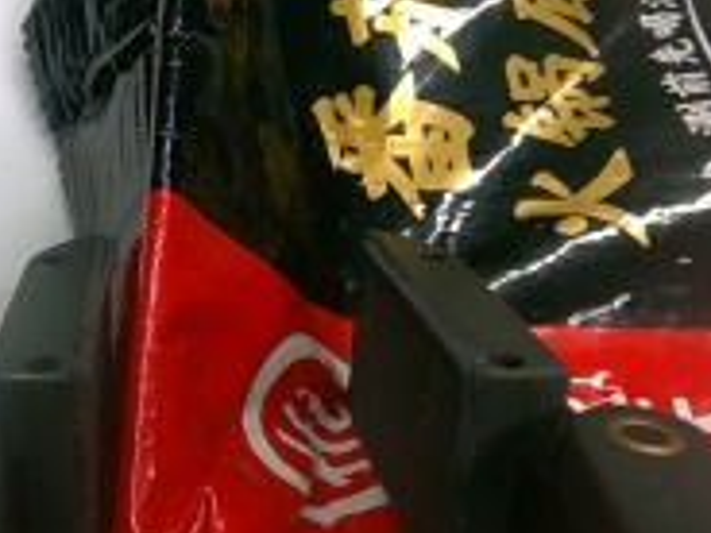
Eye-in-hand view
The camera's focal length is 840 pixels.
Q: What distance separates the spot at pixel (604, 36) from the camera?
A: 14.8 centimetres
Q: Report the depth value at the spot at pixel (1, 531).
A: 5.5 centimetres
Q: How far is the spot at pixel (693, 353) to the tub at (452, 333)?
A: not found
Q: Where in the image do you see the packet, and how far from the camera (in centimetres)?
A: (233, 507), 8.0 centimetres
